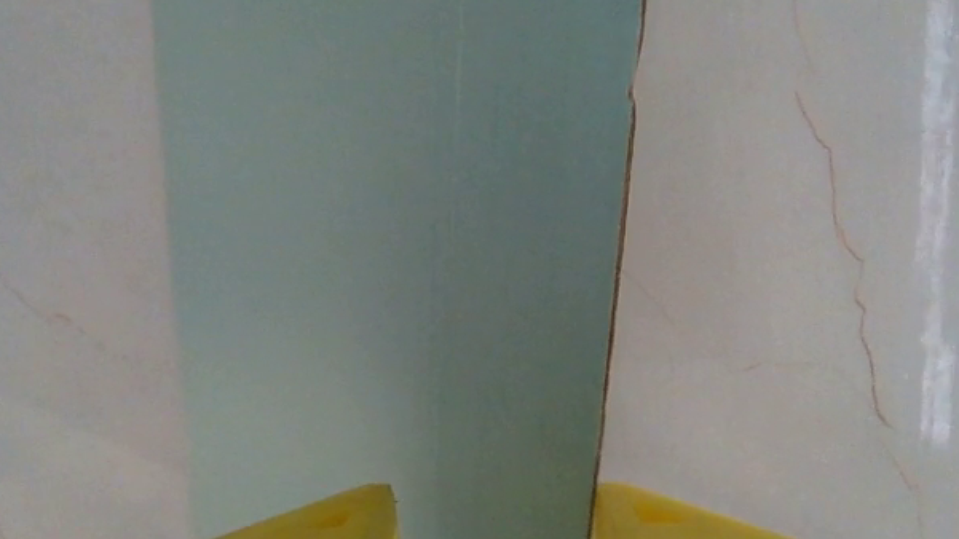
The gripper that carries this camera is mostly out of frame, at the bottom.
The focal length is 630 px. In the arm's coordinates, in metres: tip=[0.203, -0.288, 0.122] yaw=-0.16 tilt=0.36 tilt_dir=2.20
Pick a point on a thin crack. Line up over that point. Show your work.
Thin crack: pixel (836, 219)
Spot straight below the gripper: (580, 330)
Gap right in the image: about 0.068 m
Gap up in the image: about 0.034 m
Image right, in the arm's axes = (cos(yaw), sin(yaw)) = (cos(-0.16), sin(-0.16)) = (0.987, -0.159)
Image up, in the arm's axes = (-sin(yaw), cos(yaw)) = (0.159, 0.987)
Move = gap right * image right + gap up * image up = 0.068 * (0.987, -0.159) + 0.034 * (0.159, 0.987) = (0.073, 0.023) m
Target = tip + move = (0.203, -0.288) + (0.073, 0.023) = (0.276, -0.265) m
Distance to move = sqrt(0.073^2 + 0.023^2) = 0.077 m
Lined up already (within 0.02 m)? 0.077 >= 0.02, so no
